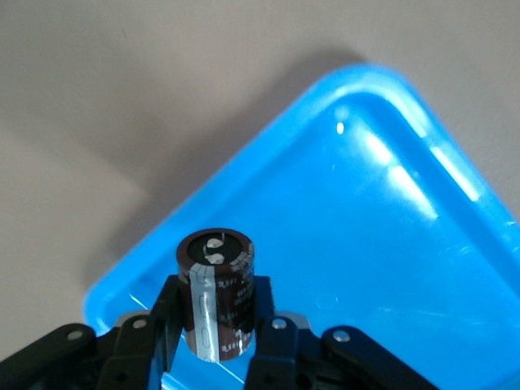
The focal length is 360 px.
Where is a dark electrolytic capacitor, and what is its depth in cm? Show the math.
Pixel: (215, 257)
Opposite edges: (215, 229), (215, 361)
Size in pixels = 361 - 229 = 132 px
Physical size ~ 5.2 cm
Depth = focal length * physical size / size in pixels = 360 * 5.2 / 132 = 14.2 cm
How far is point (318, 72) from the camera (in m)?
0.21
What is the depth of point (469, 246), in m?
0.25
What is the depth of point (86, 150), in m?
0.23
